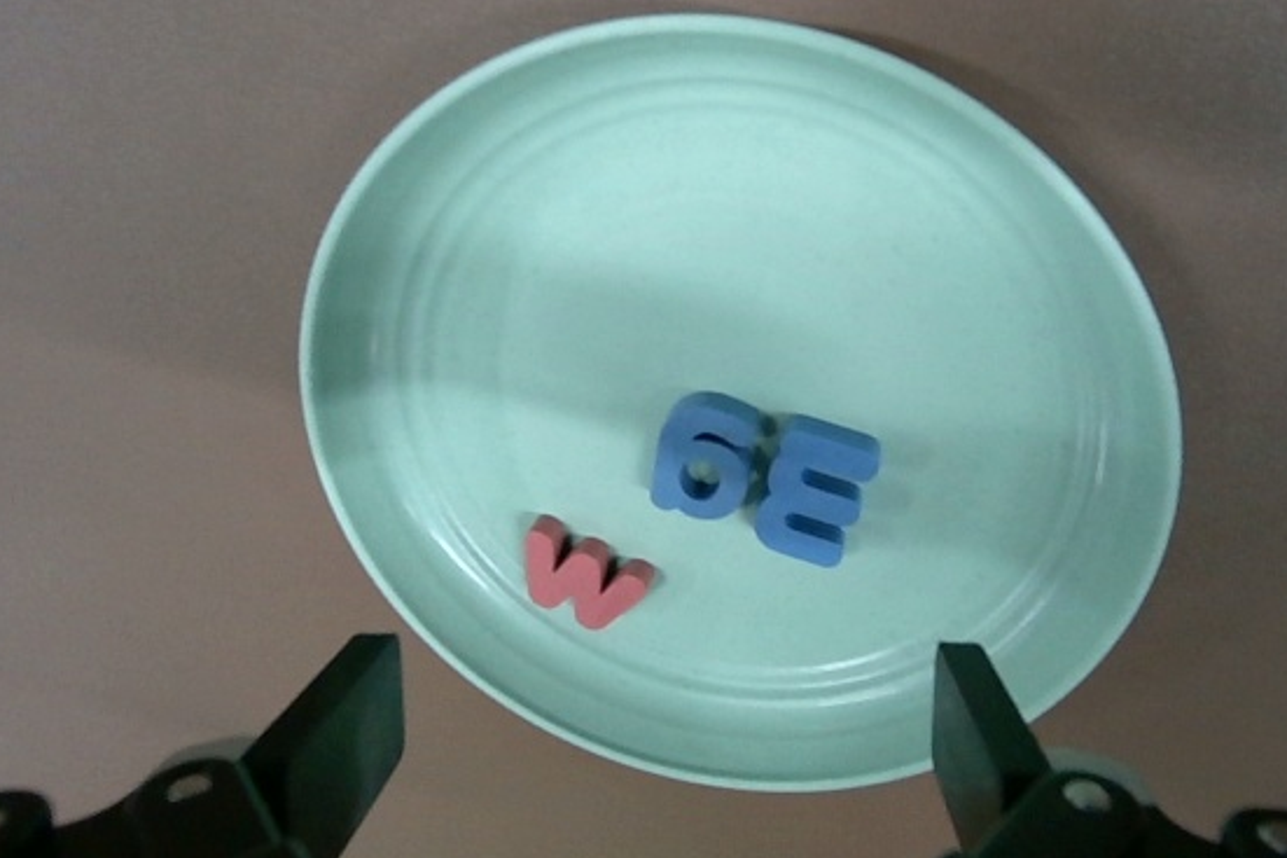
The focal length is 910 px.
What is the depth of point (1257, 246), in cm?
18.9
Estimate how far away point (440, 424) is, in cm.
23.8
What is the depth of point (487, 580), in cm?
25.2
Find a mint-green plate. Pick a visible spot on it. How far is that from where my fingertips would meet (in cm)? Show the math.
Where the fingertips would meet: pixel (669, 686), depth ≈ 16.4 cm
Mint-green plate: pixel (643, 211), depth ≈ 20.7 cm
Ahead = object depth − fingertip depth = 20.7 − 16.4 = 4.3 cm
Right of the fingertips ≈ -0.9 cm
Down from the fingertips ≈ -9.2 cm
Total distance = √(ahead² + right² + down²) = √(4.3² + (-0.9)² + (-9.2)²) = 10.2 cm
